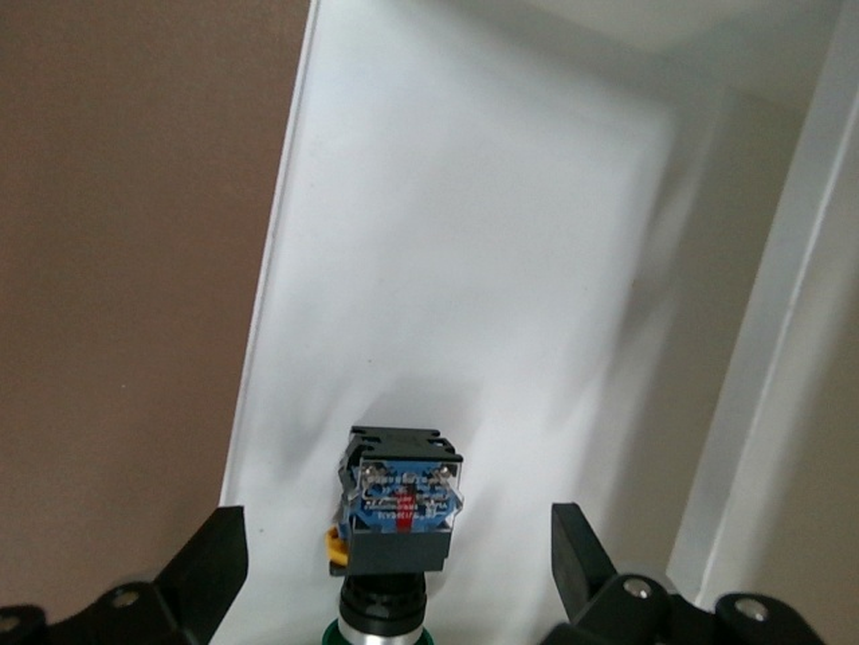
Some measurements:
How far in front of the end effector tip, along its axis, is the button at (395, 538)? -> About 0.006 metres, forward only.
